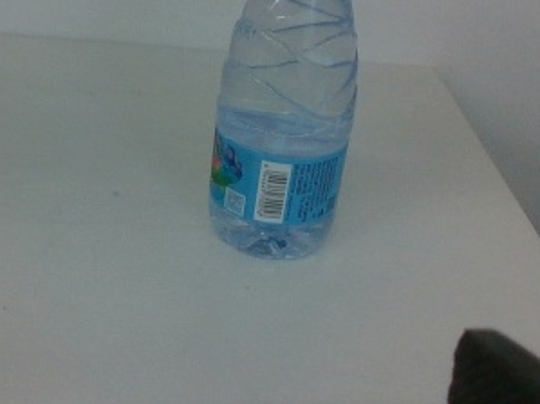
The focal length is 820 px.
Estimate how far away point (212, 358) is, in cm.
35.1
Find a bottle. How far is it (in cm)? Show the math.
Location: (286, 109)
Edge pixels: (222, 73), (357, 89)
Size in pixels = sqrt((357 - 222)^2 + (89 - 73)^2) = 136 px
Real size ≈ 6.3 cm
Depth = focal length * real size / size in pixels = 820 * 6.3 / 136 = 38.0 cm
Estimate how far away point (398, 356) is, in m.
0.36
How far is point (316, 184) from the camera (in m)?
0.39
